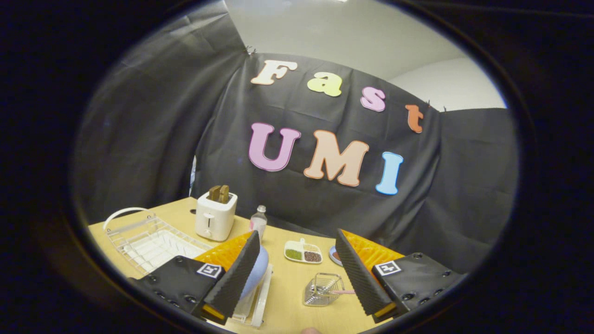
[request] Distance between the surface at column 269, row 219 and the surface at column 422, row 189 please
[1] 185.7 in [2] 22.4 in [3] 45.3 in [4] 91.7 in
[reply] 3
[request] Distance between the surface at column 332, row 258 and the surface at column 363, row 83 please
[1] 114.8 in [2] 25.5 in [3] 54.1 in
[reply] 3
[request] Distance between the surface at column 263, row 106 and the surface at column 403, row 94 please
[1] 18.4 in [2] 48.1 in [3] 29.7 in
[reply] 2
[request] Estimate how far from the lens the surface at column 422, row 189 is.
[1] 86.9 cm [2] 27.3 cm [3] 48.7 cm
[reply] 1
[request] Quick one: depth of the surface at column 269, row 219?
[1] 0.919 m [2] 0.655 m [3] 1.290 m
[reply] 1
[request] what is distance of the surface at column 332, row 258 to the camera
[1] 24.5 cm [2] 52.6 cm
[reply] 2
